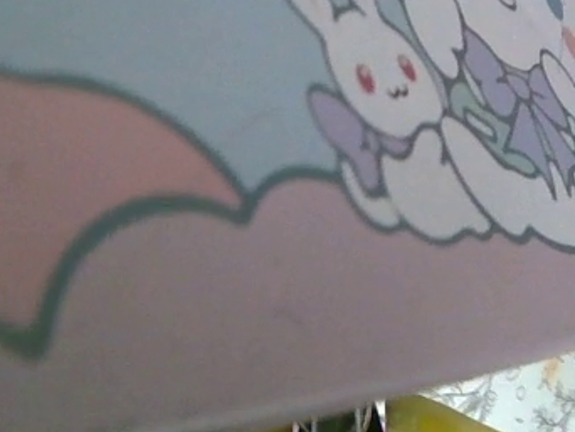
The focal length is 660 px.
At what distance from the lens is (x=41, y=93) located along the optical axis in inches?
1.40

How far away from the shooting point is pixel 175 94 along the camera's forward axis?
4.1 cm

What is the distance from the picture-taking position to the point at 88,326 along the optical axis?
34mm

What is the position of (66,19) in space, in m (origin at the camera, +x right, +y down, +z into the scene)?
(-0.013, -0.011, 0.038)

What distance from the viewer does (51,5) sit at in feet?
0.12

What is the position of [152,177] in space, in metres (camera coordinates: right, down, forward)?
(-0.008, -0.002, 0.039)

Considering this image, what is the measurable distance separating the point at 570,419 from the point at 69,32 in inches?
12.81

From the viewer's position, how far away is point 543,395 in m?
0.29

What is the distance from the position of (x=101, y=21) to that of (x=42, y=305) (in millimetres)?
17

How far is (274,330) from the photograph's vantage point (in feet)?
0.14

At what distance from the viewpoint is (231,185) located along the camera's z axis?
42mm

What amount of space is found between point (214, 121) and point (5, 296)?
1.7cm

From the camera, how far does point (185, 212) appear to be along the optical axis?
39mm

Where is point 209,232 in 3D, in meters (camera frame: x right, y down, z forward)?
(-0.005, 0.001, 0.040)

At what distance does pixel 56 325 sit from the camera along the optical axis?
0.110 ft
